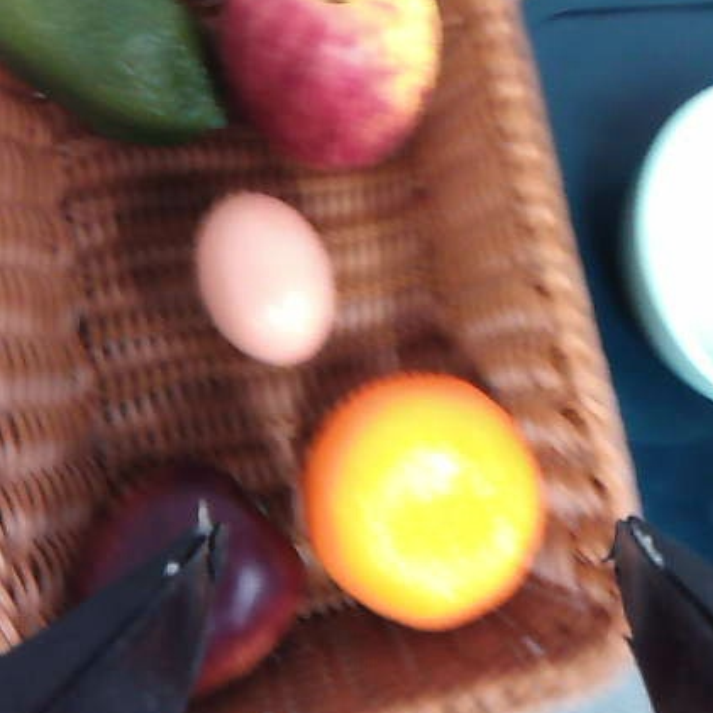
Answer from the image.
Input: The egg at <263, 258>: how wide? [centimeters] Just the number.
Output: 4.4
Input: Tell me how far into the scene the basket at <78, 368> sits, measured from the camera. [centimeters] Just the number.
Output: 26.4
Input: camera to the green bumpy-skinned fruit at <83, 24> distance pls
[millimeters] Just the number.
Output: 233
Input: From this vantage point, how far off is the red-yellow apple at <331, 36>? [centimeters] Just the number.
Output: 23.2
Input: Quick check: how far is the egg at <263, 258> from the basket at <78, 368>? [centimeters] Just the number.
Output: 7.6
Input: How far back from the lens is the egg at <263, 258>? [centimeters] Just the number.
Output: 24.9
